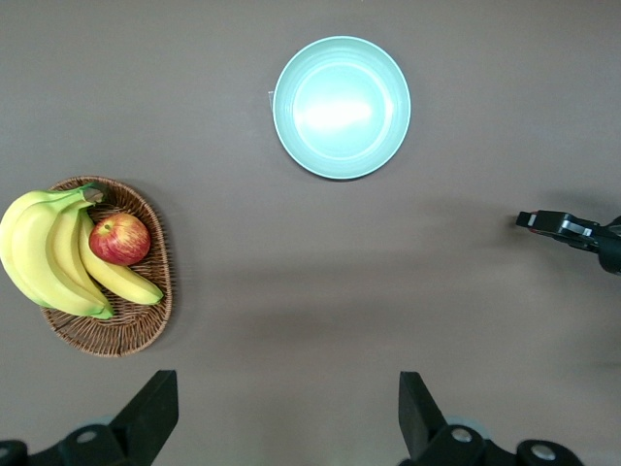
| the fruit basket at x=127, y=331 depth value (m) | 0.59 |
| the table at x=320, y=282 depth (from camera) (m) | 0.60 |
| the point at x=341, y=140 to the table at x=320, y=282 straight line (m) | 0.22 |
